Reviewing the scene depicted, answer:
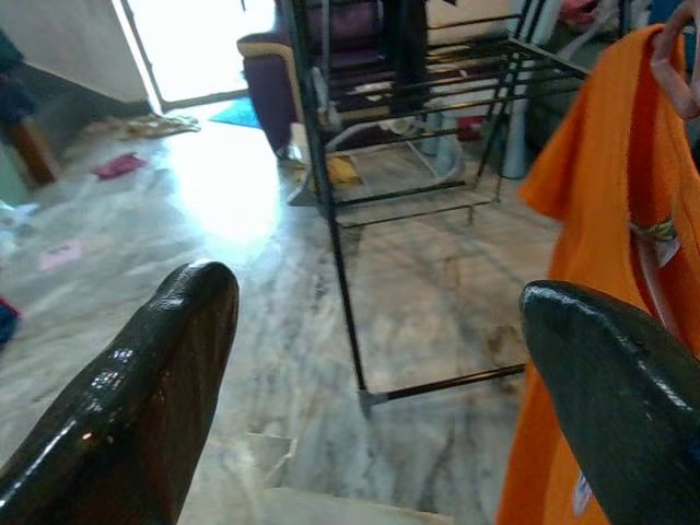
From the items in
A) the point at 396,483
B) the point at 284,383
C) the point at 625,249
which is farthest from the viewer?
the point at 284,383

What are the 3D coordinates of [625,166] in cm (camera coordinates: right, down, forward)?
(16.4, -5.6, 26.2)

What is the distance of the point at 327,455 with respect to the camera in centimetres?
84.2

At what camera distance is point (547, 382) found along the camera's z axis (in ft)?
0.30

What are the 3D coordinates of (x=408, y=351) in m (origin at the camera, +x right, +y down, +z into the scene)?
(0.128, 0.210, 1.008)

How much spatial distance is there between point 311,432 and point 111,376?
0.89m

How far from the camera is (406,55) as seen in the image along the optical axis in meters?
0.84

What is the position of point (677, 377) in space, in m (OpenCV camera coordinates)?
(0.046, 0.017, 0.062)

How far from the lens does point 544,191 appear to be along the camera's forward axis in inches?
14.48

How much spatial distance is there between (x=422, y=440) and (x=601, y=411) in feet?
2.77

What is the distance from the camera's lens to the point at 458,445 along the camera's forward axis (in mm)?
830

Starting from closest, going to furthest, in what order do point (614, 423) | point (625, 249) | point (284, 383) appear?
point (614, 423)
point (625, 249)
point (284, 383)

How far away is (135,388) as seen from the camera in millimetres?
61

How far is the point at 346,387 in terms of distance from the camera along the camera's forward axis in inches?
37.46

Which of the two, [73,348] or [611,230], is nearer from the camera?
[611,230]

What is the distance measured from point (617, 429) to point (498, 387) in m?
0.92

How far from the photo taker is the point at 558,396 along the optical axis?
0.282 feet

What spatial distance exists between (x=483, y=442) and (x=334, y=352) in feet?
1.24

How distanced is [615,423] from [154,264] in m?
1.46

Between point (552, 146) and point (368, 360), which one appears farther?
point (368, 360)

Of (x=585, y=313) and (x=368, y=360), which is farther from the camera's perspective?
(x=368, y=360)

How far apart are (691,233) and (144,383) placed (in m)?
0.25

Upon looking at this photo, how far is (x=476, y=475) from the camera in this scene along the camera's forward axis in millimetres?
787
